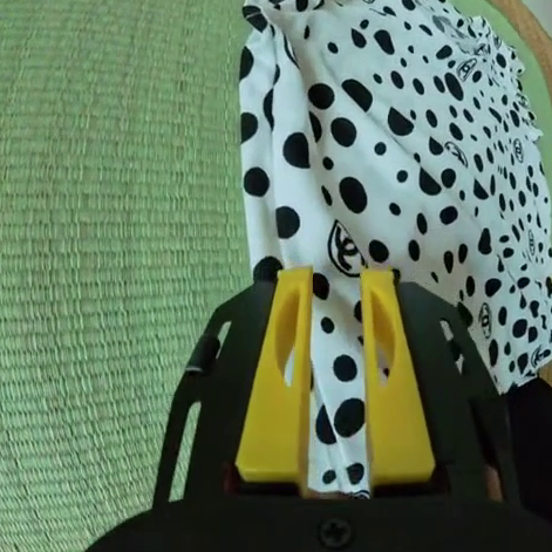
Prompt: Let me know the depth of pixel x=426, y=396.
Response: about 7.0 centimeters

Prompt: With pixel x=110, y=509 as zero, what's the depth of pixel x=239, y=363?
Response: about -5.2 centimeters

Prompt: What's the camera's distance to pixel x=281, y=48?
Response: about 18.8 centimeters

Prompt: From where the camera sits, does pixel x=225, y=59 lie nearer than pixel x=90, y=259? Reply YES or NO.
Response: NO

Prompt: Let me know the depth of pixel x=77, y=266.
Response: about 14.9 centimeters

